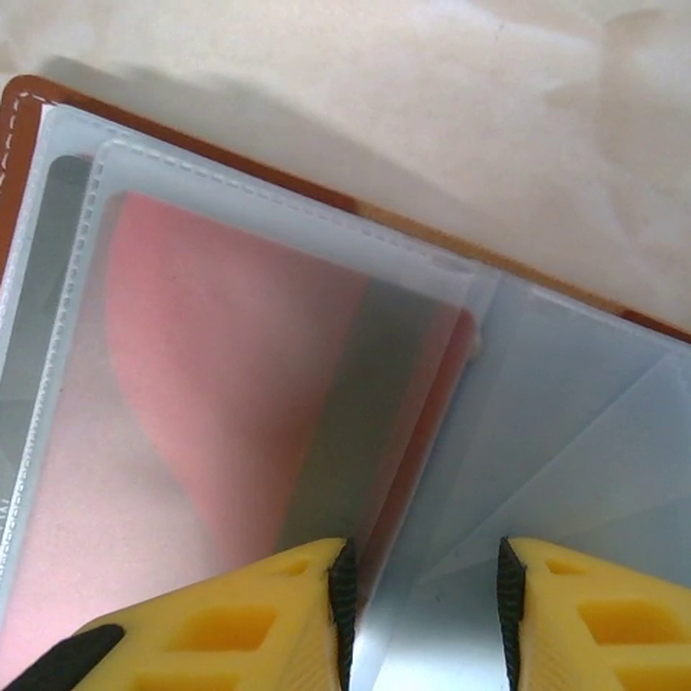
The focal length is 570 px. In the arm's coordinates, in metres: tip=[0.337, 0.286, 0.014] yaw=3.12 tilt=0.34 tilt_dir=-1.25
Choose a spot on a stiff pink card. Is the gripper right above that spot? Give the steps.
Stiff pink card: at (212, 432)
Going straight down, the gripper lands at: (430, 565)
Offset right in the picture ≈ -0.033 m
Offset up in the picture ≈ 0.024 m
Picture right, in the arm's axes = (cos(yaw), sin(yaw)) = (cos(3.12), sin(3.12)) = (-1.000, 0.022)
Picture up, in the arm's axes = (-sin(yaw), cos(yaw)) = (-0.022, -1.000)
Move = offset right · picture right + offset up · picture up = -0.033 · (-1.000, 0.022) + 0.024 · (-0.022, -1.000) = (0.032, -0.025) m
Target = tip + move = (0.337, 0.286) + (0.032, -0.025) = (0.369, 0.261) m
Distance to move = √(0.032² + (-0.025)²) = 0.041 m
Lined up (within 0.02 m)? 0.041 ≥ 0.02, so no
